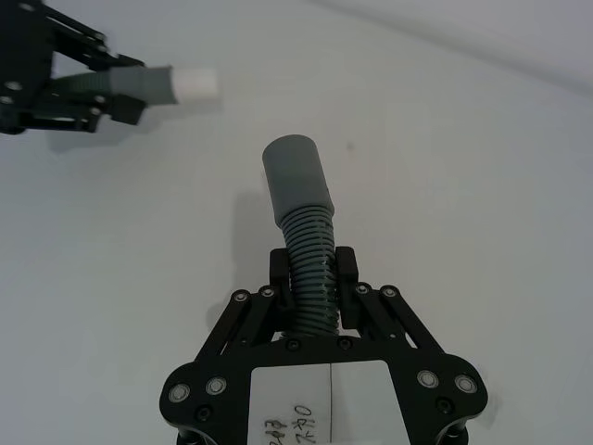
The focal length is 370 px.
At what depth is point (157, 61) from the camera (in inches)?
9.45

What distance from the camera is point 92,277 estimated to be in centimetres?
19.3

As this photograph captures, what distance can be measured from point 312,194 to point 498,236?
9.6 cm

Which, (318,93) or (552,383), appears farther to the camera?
(318,93)

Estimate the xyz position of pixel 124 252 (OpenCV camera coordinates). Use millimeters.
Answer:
(-91, 16, 196)

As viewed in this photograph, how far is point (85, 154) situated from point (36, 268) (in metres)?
0.071

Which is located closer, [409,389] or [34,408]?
[409,389]

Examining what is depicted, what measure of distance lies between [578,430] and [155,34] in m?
0.321

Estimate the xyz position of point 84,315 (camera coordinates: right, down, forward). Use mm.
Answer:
(-108, 48, 186)

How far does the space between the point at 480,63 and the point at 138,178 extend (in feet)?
0.712

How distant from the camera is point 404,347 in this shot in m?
0.116

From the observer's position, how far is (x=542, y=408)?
0.518ft

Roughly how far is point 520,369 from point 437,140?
0.121m

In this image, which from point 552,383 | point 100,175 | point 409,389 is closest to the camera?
point 409,389

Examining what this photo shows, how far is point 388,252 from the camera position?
185 mm

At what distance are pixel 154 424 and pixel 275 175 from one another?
13.0cm

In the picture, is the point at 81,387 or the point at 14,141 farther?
the point at 14,141

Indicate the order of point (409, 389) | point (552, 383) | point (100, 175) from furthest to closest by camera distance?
point (100, 175), point (552, 383), point (409, 389)

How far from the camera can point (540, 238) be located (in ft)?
0.594

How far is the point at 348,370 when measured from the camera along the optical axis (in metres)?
0.108

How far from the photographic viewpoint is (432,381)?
0.105 meters

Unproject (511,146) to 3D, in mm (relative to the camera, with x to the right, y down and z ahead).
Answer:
(120, -42, 199)

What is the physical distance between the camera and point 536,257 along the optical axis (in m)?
0.178
